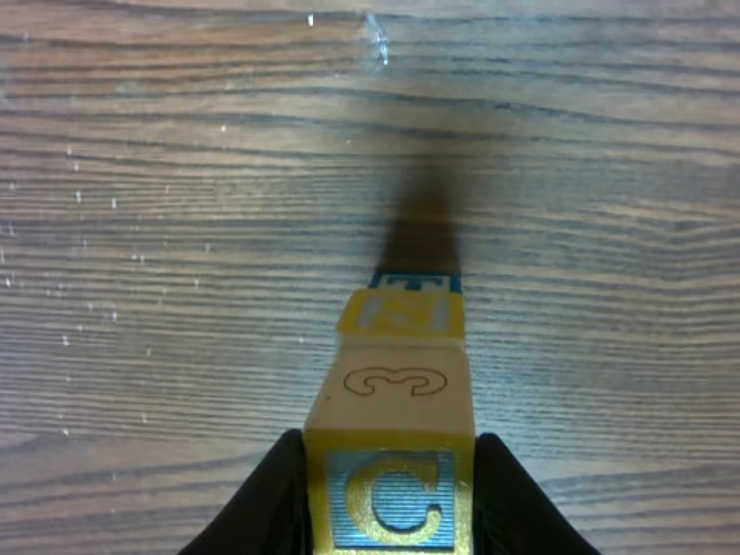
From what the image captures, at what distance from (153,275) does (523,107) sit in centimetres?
13.9

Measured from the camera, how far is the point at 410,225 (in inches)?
6.47

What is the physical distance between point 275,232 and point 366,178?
0.037 metres

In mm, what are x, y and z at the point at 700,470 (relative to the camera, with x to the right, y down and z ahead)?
(122, 71, 174)

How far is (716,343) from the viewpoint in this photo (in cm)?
15.9

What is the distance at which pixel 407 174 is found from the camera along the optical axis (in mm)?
160

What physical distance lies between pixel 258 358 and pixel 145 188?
0.071 metres

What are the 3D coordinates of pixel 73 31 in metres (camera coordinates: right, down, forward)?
(-0.093, -0.077, 0.163)

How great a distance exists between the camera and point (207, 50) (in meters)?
0.158

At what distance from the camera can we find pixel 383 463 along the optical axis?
83 millimetres

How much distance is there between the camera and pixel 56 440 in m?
0.216

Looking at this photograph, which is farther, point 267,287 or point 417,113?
point 267,287

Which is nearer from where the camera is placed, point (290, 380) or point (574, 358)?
point (574, 358)

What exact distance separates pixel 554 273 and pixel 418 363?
0.077m

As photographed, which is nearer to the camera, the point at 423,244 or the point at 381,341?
the point at 381,341

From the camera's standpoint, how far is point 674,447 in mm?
173

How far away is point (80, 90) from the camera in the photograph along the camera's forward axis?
0.552 feet
